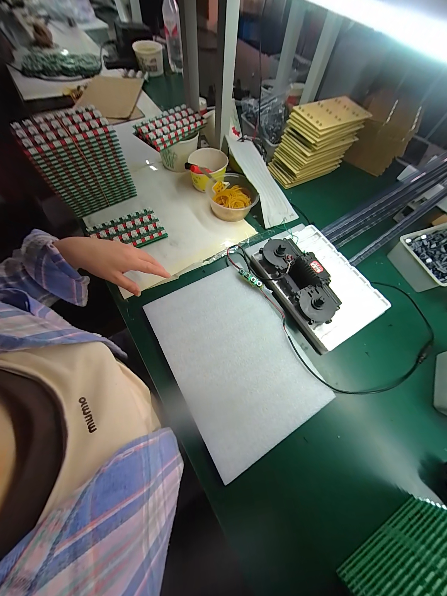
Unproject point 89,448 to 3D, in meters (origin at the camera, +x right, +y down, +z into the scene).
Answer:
(-0.123, 0.138, 0.183)

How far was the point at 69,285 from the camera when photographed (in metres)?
0.329

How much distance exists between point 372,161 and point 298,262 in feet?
1.885

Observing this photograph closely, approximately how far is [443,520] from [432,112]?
5.551ft

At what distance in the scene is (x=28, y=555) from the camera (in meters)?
0.117

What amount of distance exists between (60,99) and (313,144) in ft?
3.437

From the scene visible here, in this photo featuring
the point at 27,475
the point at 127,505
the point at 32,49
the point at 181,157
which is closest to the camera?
the point at 27,475

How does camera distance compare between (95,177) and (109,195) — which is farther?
(109,195)

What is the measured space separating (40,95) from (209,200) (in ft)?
3.064

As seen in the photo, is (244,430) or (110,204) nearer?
(244,430)

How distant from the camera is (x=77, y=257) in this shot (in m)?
0.305

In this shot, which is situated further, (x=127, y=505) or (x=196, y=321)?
(x=196, y=321)

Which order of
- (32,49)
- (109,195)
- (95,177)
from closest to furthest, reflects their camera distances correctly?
(95,177)
(109,195)
(32,49)

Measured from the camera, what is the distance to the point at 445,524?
0.881 ft

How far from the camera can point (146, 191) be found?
59.6 centimetres

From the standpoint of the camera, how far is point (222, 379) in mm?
380

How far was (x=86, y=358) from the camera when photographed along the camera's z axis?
0.233m

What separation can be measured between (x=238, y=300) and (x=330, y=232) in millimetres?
336

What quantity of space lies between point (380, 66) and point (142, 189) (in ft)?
3.367

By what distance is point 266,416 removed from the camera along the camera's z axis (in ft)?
1.179

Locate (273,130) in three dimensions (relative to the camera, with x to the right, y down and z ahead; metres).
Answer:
(0.155, -0.518, 0.619)

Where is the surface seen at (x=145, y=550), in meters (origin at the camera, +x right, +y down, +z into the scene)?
(-0.071, 0.229, 0.181)

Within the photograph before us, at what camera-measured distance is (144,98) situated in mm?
795
